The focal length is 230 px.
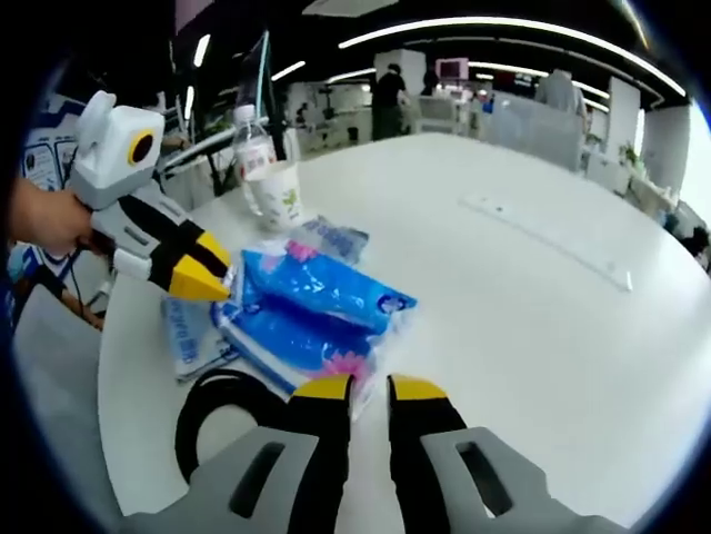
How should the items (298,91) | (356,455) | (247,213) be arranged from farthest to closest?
(298,91), (247,213), (356,455)

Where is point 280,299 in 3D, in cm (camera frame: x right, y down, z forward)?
(-6.3, 2.1, 16.3)

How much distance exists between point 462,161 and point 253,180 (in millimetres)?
475

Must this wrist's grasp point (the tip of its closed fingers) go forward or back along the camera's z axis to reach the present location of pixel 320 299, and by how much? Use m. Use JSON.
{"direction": "forward", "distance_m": 0.031}

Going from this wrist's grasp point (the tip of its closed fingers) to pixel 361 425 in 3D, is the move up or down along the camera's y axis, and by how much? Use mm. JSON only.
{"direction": "down", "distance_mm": 37}

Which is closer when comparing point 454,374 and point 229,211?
point 454,374

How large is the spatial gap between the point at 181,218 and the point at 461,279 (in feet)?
0.836

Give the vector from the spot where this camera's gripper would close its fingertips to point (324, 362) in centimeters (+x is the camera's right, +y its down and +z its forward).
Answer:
(-3.8, 0.3, 1.5)

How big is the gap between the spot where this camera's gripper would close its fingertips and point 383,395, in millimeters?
24

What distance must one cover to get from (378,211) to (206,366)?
0.272 m

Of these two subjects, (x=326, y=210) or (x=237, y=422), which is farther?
(x=326, y=210)

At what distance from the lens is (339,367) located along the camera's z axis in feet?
0.462

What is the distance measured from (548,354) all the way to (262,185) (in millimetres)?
326

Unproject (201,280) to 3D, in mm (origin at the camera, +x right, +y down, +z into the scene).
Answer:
(-115, 7, 136)

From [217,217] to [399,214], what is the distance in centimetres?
33.4

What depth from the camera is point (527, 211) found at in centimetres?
29.7

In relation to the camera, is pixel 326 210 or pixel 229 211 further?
pixel 229 211

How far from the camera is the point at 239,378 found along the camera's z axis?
5.24 inches

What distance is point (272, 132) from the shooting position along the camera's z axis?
581mm

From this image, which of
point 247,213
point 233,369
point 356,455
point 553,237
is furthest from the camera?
point 247,213

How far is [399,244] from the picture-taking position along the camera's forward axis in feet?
0.833

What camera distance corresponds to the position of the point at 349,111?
3.741 m

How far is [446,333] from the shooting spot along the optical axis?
0.541 feet

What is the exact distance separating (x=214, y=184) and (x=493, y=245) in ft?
5.432

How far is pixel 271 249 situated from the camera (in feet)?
0.615

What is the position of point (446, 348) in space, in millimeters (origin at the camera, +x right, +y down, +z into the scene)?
(57, 55, 155)

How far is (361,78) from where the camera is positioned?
3.753m
